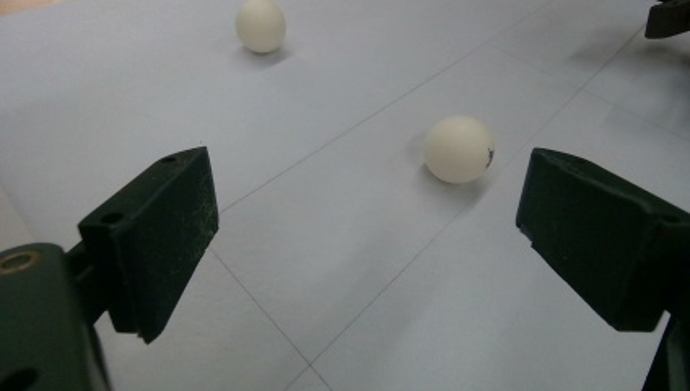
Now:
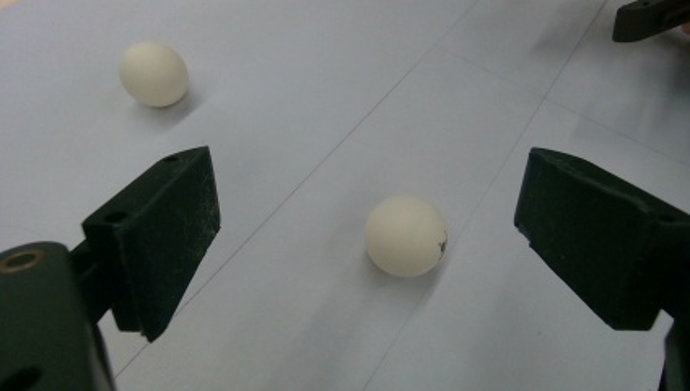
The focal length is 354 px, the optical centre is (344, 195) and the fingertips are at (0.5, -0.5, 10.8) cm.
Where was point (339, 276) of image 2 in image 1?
[396, 182]
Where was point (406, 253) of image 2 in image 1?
[459, 153]
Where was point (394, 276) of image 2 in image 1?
[444, 182]
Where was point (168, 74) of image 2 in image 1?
[270, 25]
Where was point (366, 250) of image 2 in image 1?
[424, 163]
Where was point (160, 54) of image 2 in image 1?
[268, 8]
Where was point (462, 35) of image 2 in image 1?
[511, 38]
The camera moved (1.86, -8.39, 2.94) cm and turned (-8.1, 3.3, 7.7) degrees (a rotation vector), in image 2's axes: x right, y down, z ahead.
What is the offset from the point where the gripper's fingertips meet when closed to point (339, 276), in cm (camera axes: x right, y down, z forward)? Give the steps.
Same point in image 1: (396, 182)
Lens distortion: small
Without the rotation = (396, 182) rotated by (8.1, -3.3, -7.7) degrees = (370, 126)
Parallax in y = 126 - 276 = -150 px
Pixels from centre = 126 - 195 = -69 px
Depth = (focal length * move down - pixels from centre * move ahead) / parallax = (354 * (-8.39) - (-69) * 2.94) / (-150) = (-2970.06 - (-202.86)) / (-150) = -2767.2 / (-150) = 18.4 cm
Right of the camera = (x - centre x) * depth / focal length = (339 - 344) * 18.4 / 354 = -0.3 cm
Down from the camera = (y - centre y) * depth / focal length = (276 - 195) * 18.4 / 354 = 4.2 cm
Offset = (right, down, depth) - fingertips = (-0.3, 4.2, 18.4) - (0.5, -0.5, 10.8) = (-0.8, 4.7, 7.6) cm
Between the fingers? no
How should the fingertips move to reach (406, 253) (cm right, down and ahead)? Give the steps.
Same point in image 1: (459, 153)
Lens distortion: small
Without the rotation = (459, 153) rotated by (8.1, -3.3, -7.7) degrees = (430, 88)
Parallax in y = 88 - 253 = -165 px
Pixels from centre = 88 - 195 = -107 px
Depth = (focal length * move down - pixels from centre * move ahead) / parallax = (354 * (-8.39) - (-107) * 2.94) / (-165) = (-2970.06 - (-314.58)) / (-165) = -2655.48 / (-165) = 16.1 cm
Right of the camera = (x - centre x) * depth / focal length = (406 - 344) * 16.1 / 354 = 2.8 cm
Down from the camera = (y - centre y) * depth / focal length = (253 - 195) * 16.1 / 354 = 2.6 cm
Offset = (right, down, depth) - fingertips = (2.8, 2.6, 16.1) - (0.5, -0.5, 10.8) = (2.3, 3.1, 5.3) cm
Between the fingers? no
